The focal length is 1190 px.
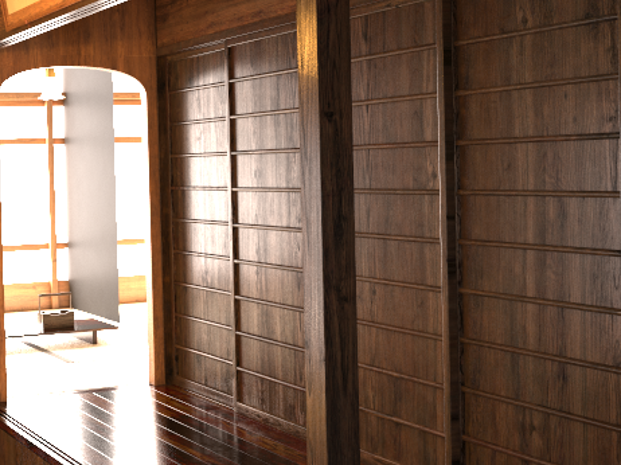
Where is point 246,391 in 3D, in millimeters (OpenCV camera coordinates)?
(-342, 844, 6345)

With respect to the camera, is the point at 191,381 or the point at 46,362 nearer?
the point at 191,381

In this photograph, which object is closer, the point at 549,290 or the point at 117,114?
the point at 549,290

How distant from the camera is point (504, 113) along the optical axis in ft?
14.7

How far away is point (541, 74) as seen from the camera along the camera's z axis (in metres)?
4.30

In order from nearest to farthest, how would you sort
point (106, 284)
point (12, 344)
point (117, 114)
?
point (12, 344) < point (106, 284) < point (117, 114)

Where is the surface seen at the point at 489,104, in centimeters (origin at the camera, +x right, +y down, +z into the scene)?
(67, -48, 455)

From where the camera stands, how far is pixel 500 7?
14.7 feet

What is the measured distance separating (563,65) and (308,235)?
1381 millimetres

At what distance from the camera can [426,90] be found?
15.8 feet

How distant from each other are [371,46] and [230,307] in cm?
200

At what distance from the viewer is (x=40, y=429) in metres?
6.04

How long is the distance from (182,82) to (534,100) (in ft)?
10.2

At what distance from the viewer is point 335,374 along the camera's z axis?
3.27m

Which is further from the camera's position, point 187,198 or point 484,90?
point 187,198

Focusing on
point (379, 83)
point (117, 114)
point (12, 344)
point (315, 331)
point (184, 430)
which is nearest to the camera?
point (315, 331)

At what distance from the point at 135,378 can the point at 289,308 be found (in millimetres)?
1998

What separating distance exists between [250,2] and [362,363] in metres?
1.96

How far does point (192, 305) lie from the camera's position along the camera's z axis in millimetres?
7007

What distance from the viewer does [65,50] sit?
684cm

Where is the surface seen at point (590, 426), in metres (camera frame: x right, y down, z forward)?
(0.94, 0.66, 4.19)

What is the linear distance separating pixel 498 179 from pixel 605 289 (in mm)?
651

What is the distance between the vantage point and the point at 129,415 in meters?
6.36
